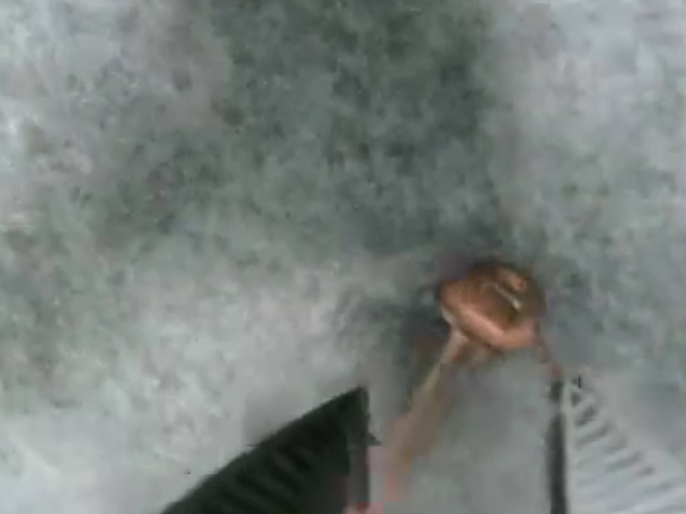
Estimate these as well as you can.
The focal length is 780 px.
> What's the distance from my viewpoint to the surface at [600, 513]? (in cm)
8.1 centimetres
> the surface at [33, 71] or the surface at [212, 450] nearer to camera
the surface at [33, 71]
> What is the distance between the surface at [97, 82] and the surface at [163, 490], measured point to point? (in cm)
8.0 centimetres
